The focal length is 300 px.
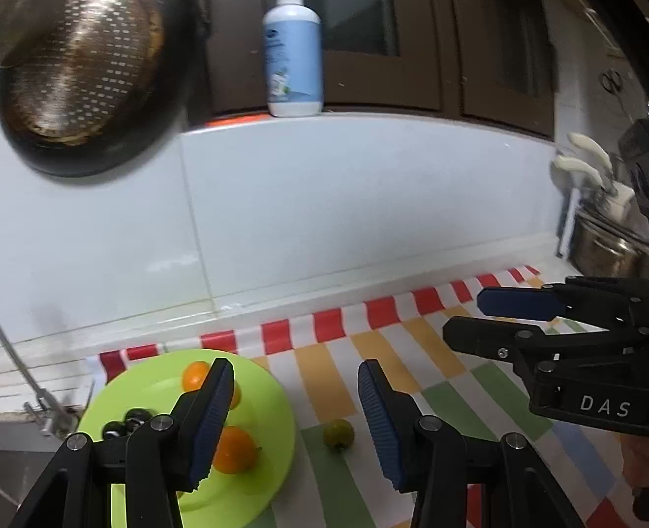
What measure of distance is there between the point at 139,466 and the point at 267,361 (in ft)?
0.91

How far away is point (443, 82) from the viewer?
38.1 cm

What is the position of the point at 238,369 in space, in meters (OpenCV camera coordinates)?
(-0.086, 0.106, 0.284)

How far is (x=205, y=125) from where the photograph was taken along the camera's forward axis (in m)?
0.28

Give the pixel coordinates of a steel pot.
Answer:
[609,250]

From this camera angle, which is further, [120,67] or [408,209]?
[408,209]

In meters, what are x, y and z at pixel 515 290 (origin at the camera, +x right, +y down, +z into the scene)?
(0.114, 0.013, 0.153)

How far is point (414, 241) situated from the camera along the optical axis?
0.40 m

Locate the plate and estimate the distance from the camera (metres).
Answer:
[142,388], 0.256 metres

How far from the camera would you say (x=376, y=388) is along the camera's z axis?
0.10 meters

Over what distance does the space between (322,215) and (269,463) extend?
25.2cm

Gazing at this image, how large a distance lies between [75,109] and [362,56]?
338 mm

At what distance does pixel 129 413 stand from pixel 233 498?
4.94 inches

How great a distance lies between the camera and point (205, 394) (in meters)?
0.09

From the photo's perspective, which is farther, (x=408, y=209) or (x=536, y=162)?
(x=536, y=162)

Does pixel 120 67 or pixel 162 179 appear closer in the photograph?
pixel 120 67

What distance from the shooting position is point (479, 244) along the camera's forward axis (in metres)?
0.45

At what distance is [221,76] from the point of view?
0.29m

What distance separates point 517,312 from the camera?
0.15 m
